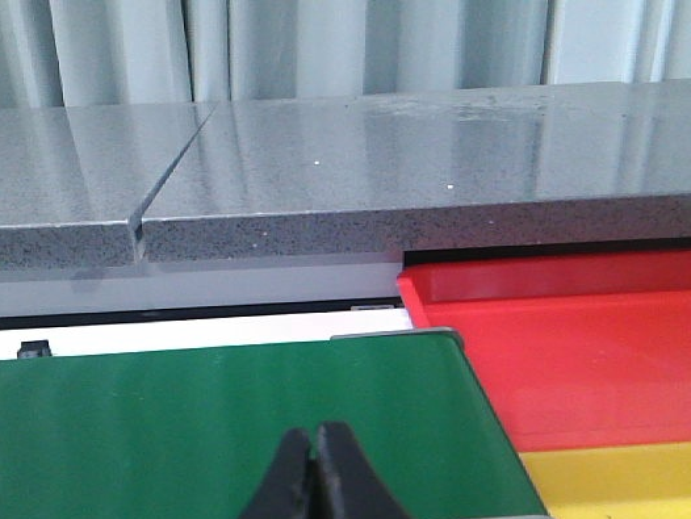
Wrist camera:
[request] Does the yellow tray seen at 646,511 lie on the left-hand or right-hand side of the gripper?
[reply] Right, that's it.
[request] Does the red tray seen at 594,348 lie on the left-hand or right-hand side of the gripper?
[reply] Right, that's it.
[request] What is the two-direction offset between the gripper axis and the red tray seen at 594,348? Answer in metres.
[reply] Go 0.209 metres to the right and 0.130 metres down.
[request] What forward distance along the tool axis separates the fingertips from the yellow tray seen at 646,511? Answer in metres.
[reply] Approx. 0.169 metres.
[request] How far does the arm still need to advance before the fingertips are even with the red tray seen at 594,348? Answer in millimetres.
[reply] 335 millimetres ahead.
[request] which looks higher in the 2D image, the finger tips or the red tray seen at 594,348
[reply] The red tray seen at 594,348 is higher in the 2D image.
